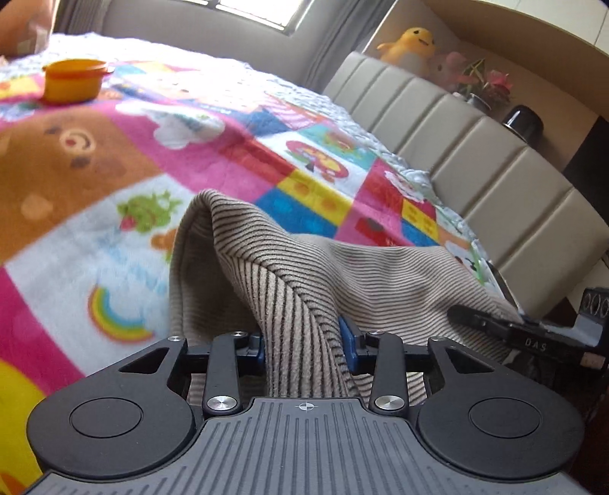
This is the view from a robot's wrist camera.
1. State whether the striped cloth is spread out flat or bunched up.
Bunched up
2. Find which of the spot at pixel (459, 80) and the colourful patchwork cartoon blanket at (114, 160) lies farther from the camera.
the spot at pixel (459, 80)
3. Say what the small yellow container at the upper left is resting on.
The colourful patchwork blanket
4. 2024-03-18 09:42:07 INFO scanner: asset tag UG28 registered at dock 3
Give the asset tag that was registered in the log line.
UG28
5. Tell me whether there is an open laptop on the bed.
No
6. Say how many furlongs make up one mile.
8 furlongs
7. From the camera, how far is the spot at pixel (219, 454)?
0.044 m
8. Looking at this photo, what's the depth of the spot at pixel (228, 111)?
0.459 m
